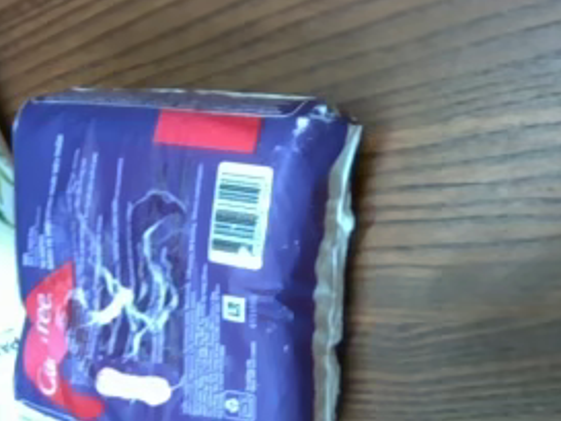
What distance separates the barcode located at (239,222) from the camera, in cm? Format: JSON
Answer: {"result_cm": 21.7}
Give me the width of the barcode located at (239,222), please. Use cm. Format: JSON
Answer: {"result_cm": 1.8}
